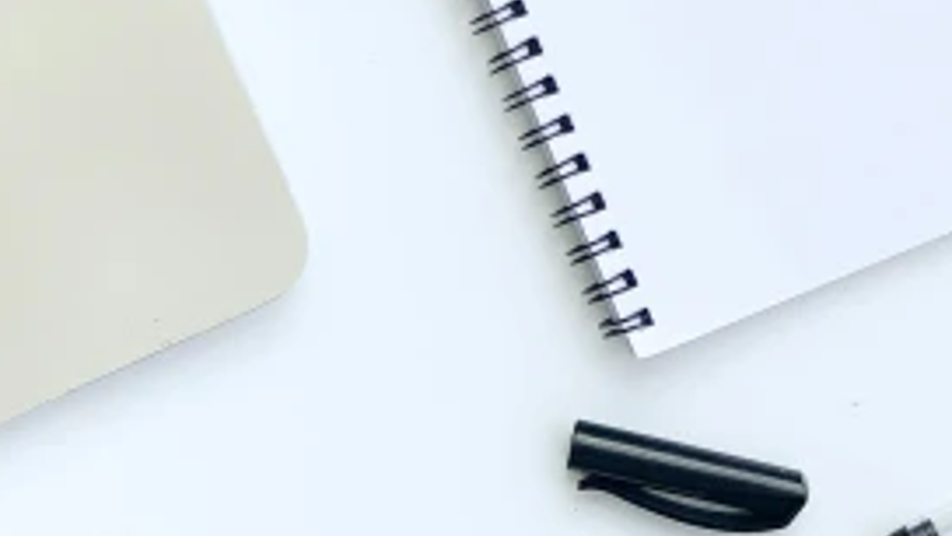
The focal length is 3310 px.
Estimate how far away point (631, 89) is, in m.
0.675
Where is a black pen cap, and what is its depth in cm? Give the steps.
Pixel: (687, 481)
Edge pixels: (572, 450), (803, 509)
Size in the image = √((803 − 572)² + (509 − 450)²) = 238 px
Real size ≈ 4.9 cm
Depth = focal length × real size / size in the image = 3310 × 4.9 / 238 = 68.1 cm
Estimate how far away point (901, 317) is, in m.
0.682
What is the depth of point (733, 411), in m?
0.681
